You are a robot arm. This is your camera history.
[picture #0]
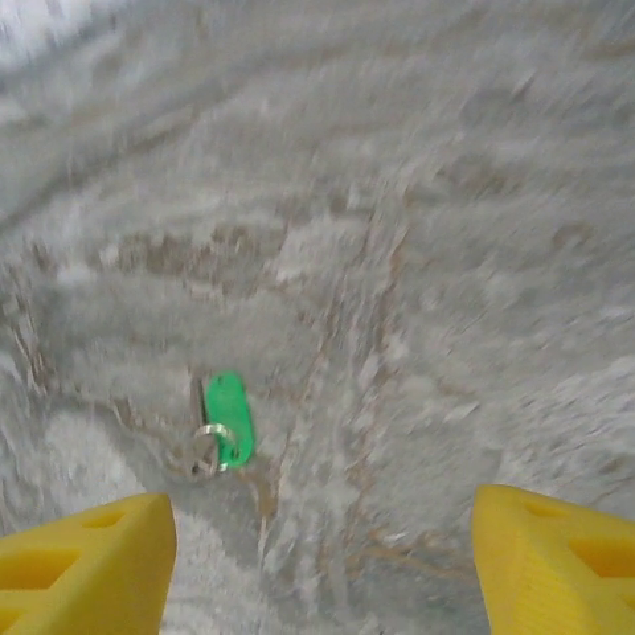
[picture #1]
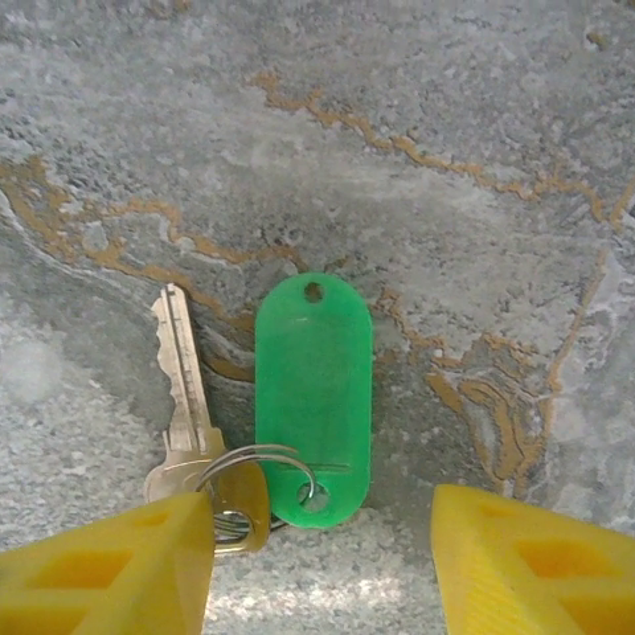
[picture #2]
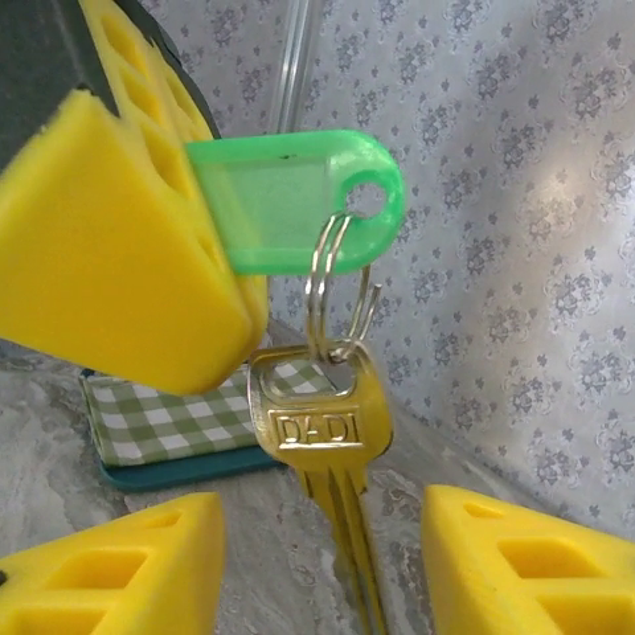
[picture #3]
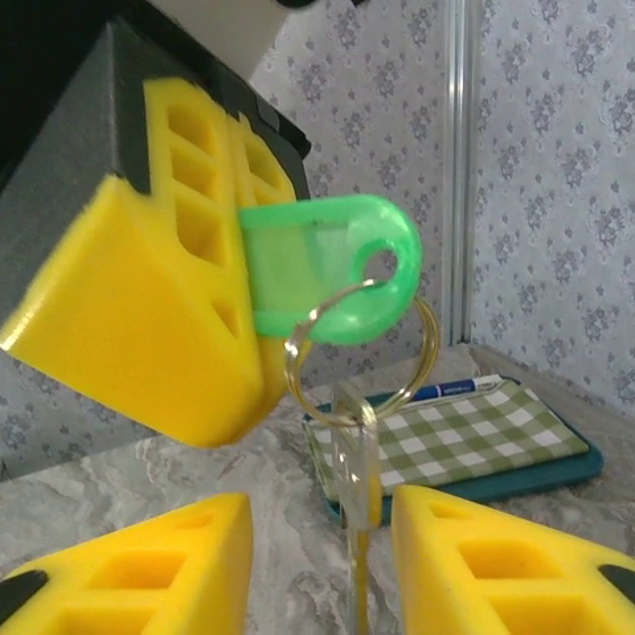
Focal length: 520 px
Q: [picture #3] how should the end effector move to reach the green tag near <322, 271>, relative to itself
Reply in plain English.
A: The displacement from the fingertips to the green tag near <322, 271> in the end-effector frame is 0 in to the left, 2 in up and 0 in forward.
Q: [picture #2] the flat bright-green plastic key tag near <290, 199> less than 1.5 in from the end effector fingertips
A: No
